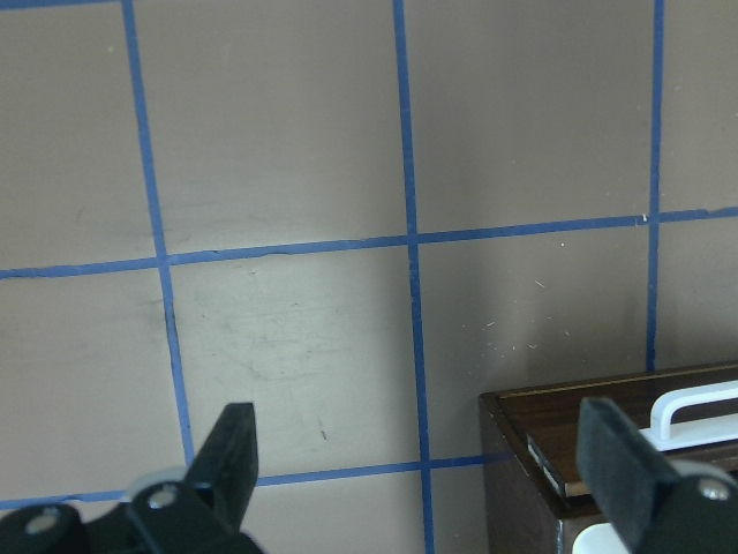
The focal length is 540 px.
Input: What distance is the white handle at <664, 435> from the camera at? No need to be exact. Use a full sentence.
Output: The camera is separated from the white handle at <664, 435> by 397mm.
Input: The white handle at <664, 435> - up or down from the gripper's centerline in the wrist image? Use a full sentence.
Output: Aiming the end effector at the white handle at <664, 435> requires, in the camera image, a move down.
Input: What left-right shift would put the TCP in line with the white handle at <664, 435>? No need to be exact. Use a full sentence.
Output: The lateral shift required before the jaws line up with the white handle at <664, 435> is 195mm right.
